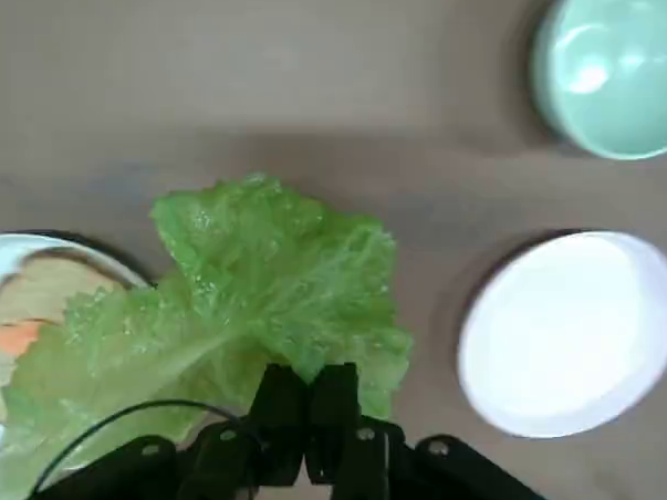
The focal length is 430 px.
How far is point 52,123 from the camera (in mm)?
267

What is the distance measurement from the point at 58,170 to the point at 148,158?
58mm

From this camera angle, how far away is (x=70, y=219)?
0.29 meters

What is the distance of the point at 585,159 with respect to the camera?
309mm

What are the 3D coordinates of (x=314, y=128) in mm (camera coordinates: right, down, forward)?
(-12, -80, 284)

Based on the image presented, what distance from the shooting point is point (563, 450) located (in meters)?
0.40

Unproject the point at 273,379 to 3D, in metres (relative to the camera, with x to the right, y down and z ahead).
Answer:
(-0.018, 0.039, 0.129)

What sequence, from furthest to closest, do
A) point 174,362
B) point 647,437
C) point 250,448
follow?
1. point 647,437
2. point 174,362
3. point 250,448

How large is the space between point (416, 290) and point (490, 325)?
0.07 metres

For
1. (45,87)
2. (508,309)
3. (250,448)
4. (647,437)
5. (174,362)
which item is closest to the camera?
(250,448)

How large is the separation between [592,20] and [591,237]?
0.15 metres

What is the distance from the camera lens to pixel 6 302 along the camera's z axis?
0.28 meters

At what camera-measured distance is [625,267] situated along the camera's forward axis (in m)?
0.33

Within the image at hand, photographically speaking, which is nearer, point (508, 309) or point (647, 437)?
point (508, 309)

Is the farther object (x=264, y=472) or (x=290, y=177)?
(x=290, y=177)

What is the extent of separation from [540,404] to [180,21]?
0.40m

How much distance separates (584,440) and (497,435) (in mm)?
90

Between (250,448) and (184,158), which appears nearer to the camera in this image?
(250,448)

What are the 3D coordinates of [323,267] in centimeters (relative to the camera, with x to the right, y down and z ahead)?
(-0.3, 0.6, 15.1)

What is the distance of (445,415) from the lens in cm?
36.9

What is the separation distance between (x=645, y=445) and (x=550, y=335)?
0.595 ft

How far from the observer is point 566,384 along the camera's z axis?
1.193 feet

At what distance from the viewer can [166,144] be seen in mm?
278
